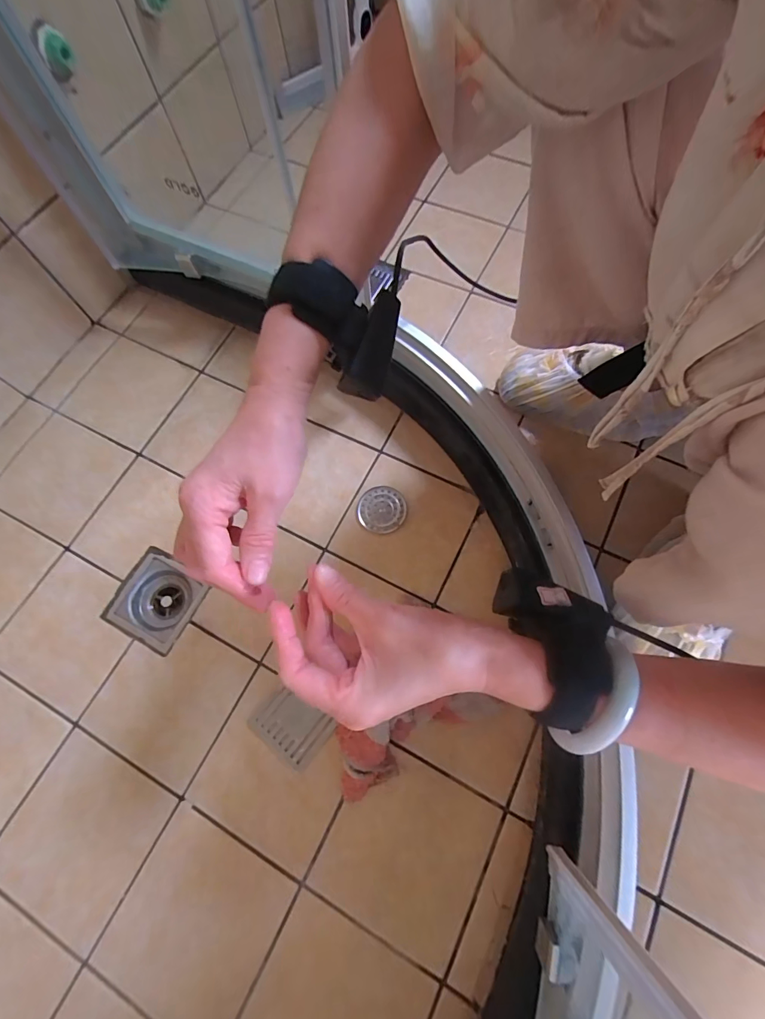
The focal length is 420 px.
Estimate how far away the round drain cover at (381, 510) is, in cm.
54.2
